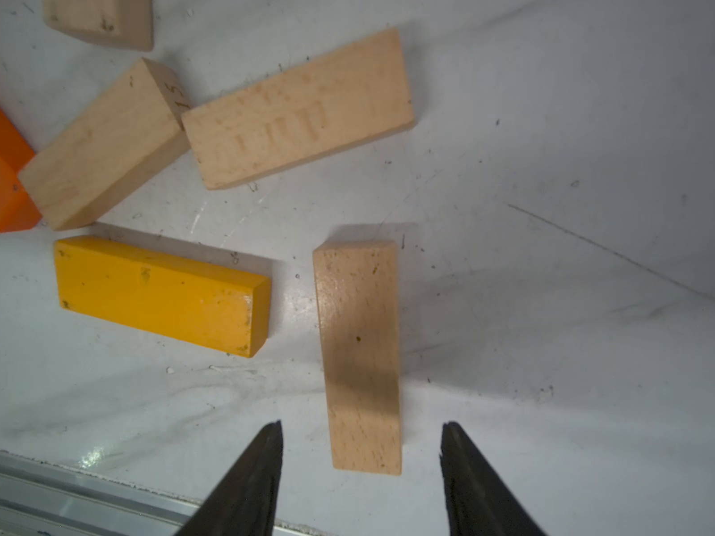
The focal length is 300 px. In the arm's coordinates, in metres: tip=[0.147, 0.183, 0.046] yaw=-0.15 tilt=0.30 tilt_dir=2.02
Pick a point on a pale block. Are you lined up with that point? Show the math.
Pale block: at (359, 353)
Spot straight below the gripper: (372, 399)
Gap right in the picture ≈ -0.005 m
Gap up in the picture ≈ 0.017 m
Picture right, in the arm's axes = (cos(yaw), sin(yaw)) = (cos(-0.15), sin(-0.15)) = (0.989, -0.149)
Picture up, in the arm's axes = (-sin(yaw), cos(yaw)) = (0.149, 0.989)
Move = gap right × picture right + gap up × picture up = -0.005 × (0.989, -0.149) + 0.017 × (0.149, 0.989) = (-0.002, 0.018) m
New position = tip + move = (0.147, 0.183) + (-0.002, 0.018) = (0.145, 0.201) m
Length of the move = √((-0.002)² + 0.018²) = 0.018 m
Lined up (within 0.02 m)? 0.018 < 0.02, so yes
